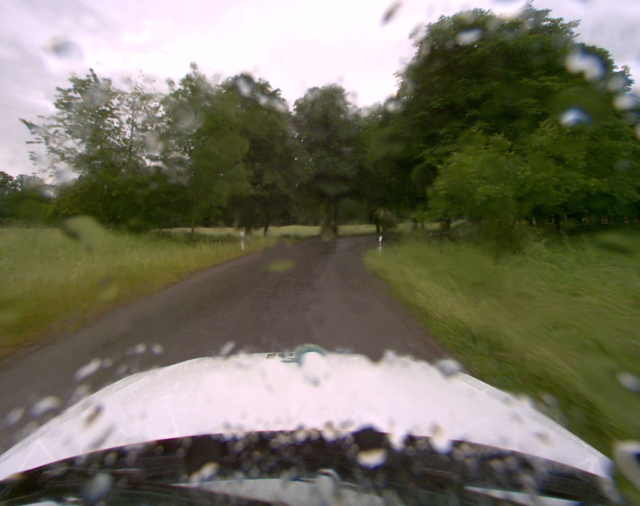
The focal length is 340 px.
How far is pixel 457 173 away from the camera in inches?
420

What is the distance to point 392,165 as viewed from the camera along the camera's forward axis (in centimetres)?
2332

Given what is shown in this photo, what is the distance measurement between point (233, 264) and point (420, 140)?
1152 cm

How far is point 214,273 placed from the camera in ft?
33.7

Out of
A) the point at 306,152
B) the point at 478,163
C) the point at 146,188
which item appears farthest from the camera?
the point at 306,152

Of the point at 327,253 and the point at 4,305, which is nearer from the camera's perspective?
the point at 4,305

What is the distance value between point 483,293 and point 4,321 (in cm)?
784

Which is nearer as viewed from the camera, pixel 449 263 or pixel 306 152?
pixel 449 263

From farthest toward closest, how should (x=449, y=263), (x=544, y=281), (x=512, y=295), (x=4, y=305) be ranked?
(x=449, y=263) > (x=512, y=295) > (x=544, y=281) > (x=4, y=305)

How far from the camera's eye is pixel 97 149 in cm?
1387

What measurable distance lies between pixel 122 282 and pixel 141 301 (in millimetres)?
1024

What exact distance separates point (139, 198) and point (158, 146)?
2749 millimetres

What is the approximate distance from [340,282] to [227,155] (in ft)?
34.8

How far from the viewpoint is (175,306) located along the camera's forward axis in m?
6.36

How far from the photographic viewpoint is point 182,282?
9034 millimetres

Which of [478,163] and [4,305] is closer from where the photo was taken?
[4,305]

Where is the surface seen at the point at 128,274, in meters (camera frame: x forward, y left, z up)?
(7.59, 4.46, -0.49)

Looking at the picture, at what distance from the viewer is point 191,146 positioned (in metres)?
15.7

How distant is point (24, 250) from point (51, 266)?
1.16 meters

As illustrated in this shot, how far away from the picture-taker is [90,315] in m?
5.64

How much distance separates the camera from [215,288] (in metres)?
8.00

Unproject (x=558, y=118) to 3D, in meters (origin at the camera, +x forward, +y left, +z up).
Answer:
(9.28, -6.20, 3.52)

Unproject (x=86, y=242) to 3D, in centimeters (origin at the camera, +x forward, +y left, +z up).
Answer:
(928, 679, 28)
